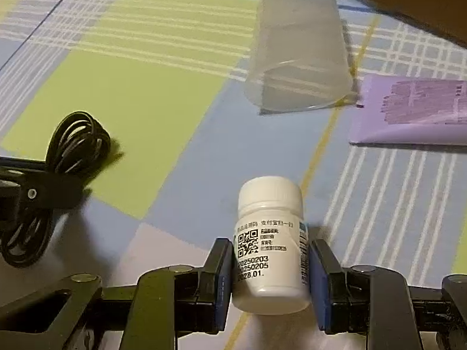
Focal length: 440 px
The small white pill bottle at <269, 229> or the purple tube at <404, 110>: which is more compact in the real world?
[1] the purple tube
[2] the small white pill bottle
2
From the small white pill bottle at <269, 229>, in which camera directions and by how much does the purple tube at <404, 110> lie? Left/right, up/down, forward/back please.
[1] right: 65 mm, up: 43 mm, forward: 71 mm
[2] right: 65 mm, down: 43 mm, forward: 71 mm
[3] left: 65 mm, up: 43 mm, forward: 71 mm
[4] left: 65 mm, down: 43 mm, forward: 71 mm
1
